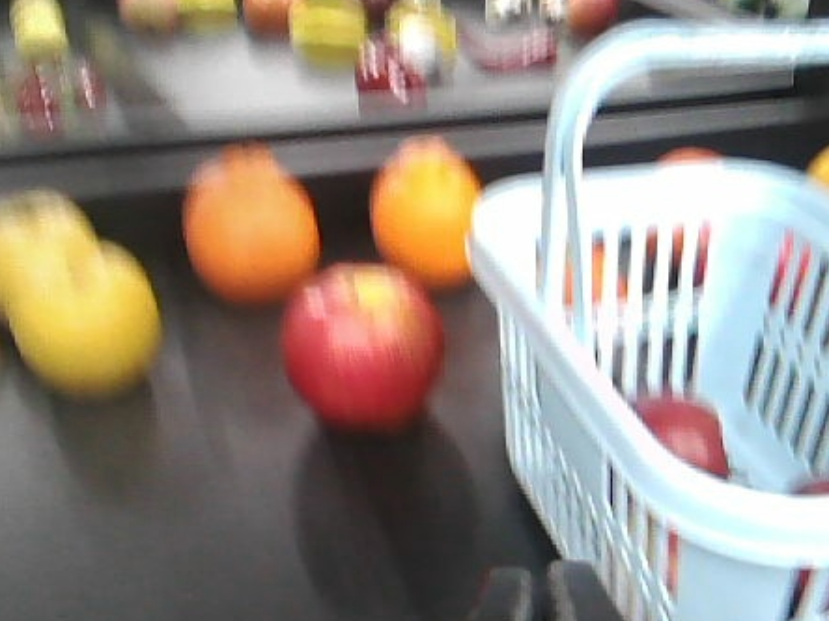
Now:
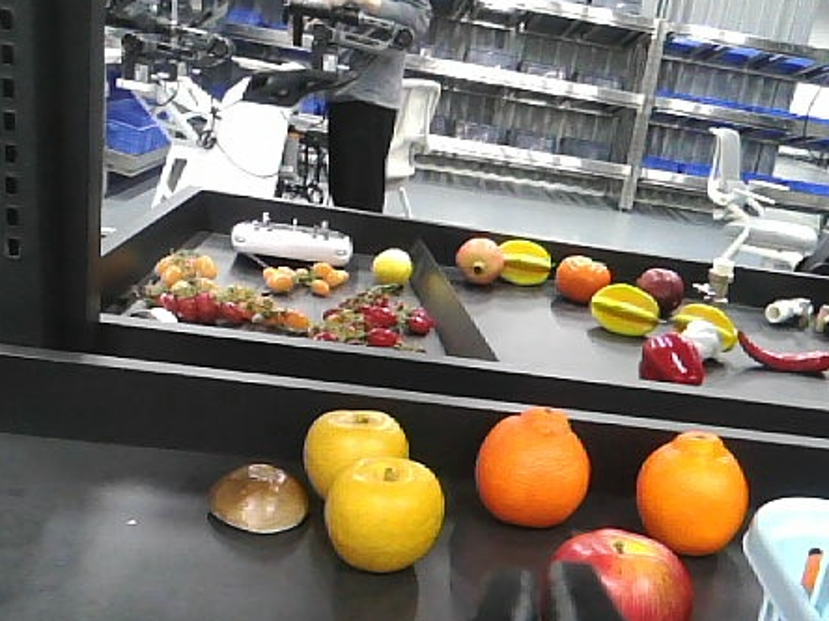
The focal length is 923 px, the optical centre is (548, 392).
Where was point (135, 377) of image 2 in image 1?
out of view
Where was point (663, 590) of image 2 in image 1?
[406, 325]
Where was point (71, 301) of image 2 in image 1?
out of view
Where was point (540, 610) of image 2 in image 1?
on the gripper
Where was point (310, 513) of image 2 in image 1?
[6, 346]
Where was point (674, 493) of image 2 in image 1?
[408, 223]
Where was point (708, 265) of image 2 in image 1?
out of view
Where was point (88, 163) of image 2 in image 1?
out of view
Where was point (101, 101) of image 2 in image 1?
out of view
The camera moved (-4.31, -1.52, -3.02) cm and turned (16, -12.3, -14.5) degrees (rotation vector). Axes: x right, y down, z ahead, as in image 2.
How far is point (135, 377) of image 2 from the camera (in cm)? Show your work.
Same point in image 1: out of view, so can't triangulate
Estimated depth ~ 74.0 cm
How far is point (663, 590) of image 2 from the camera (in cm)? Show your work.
Same point in image 1: (406, 325)
Lens distortion: small
Without the rotation = (406, 325) rotated by (-16, 12.3, 14.5) degrees = (592, 575)
Parallax in x = 592 - 663 = -71 px
Pixels from centre = 592 - 548 = 44 px
Depth = (focal length * move right - pixels from centre * move ahead) / parallax = (923 * (-4.31) - 44 * (-3.02)) / (-71) = (-3978.13 - (-132.88)) / (-71) = -3845.25 / (-71) = 54.2 cm
